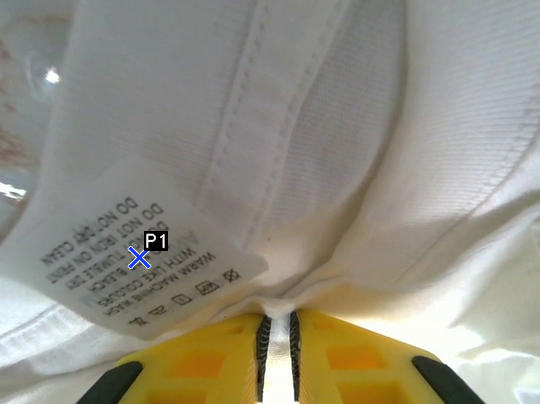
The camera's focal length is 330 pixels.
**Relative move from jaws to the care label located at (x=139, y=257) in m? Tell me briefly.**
0.029 meters to the left, 0.032 meters up and 0.013 meters back from the fingertips.

